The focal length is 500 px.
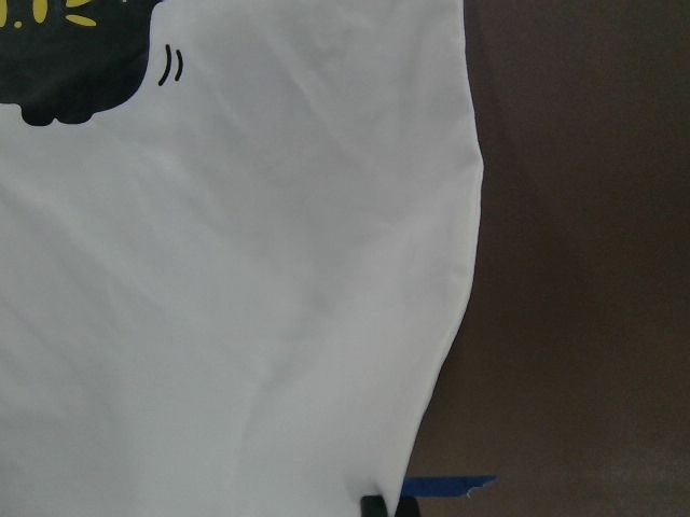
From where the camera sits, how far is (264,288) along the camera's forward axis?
0.879ft

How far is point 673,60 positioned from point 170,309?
27.7cm

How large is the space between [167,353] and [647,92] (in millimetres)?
275

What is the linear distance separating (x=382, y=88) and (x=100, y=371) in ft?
0.740

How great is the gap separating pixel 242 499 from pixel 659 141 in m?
0.274

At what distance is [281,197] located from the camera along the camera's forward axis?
26.5 cm

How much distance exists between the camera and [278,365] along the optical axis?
267 millimetres

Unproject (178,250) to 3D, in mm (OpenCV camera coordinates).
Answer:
(-94, -4, 279)

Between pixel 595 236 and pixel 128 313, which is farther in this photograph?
pixel 128 313

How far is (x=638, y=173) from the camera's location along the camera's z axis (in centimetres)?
22.4

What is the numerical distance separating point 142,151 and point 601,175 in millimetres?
241

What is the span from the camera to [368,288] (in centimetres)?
25.5

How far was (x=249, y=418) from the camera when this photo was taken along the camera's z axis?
27.1 cm

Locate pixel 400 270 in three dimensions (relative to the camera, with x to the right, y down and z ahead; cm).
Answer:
(2.7, 0.7, 25.0)

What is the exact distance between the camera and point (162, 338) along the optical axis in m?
0.282

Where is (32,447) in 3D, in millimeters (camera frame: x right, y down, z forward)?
(-192, 117, 304)

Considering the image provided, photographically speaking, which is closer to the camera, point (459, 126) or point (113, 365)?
point (459, 126)

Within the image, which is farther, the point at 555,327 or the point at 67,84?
the point at 67,84

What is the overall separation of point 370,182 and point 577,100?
10.3cm

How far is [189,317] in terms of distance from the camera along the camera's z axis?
0.912ft

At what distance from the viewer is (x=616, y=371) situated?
22.9cm
